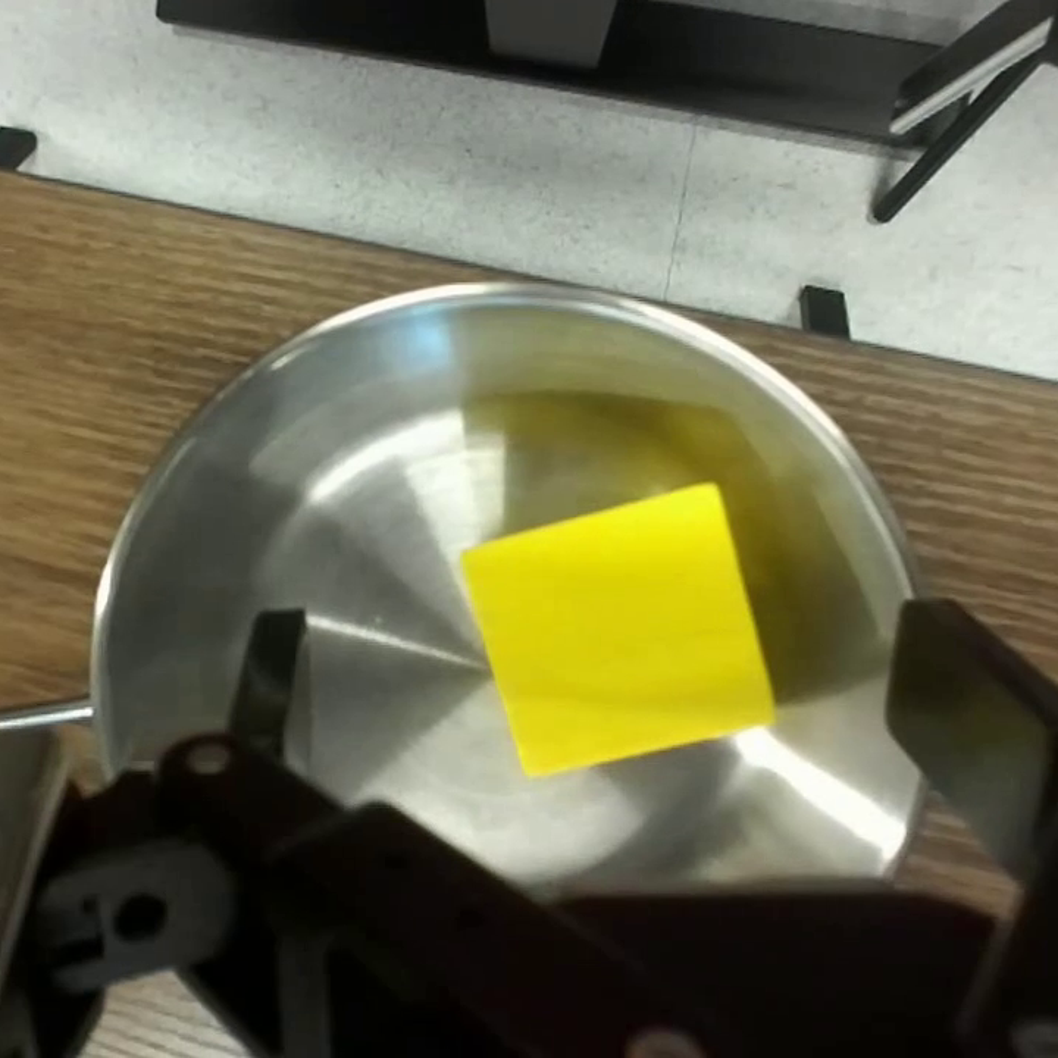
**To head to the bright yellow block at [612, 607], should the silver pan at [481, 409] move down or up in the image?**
Down.

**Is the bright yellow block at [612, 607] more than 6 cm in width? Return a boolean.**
False

